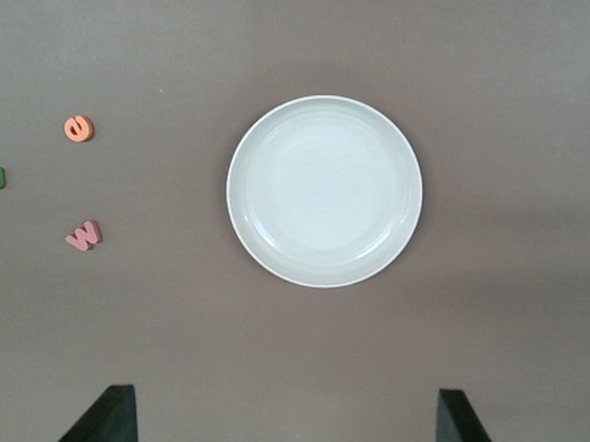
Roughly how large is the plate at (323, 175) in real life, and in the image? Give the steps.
Real size: about 19.7 cm
Edge pixels: (226, 191), (421, 191)
Size in pixels = 421 - 226 = 195 px
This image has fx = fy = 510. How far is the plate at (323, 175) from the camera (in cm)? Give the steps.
Distance = focal length * real size / size in pixels = 510 * 19.7 / 195 = 51.5 cm
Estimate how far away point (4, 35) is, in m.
0.511
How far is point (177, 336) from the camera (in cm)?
58.3
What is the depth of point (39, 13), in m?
0.506
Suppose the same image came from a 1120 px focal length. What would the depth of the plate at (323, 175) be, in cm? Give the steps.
Distance = focal length * real size / size in pixels = 1120 * 19.7 / 195 = 113.1 cm
